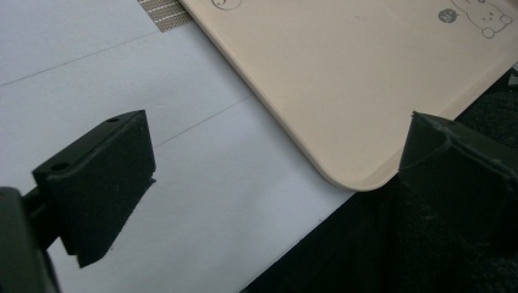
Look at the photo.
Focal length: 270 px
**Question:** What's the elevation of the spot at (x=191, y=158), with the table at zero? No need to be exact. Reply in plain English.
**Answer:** The spot at (x=191, y=158) is 0mm above the table.

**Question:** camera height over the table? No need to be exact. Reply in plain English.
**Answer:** The lens's height over the table is 174mm.

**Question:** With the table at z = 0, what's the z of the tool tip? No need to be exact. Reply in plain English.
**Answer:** The fingertips are 81mm off the table.

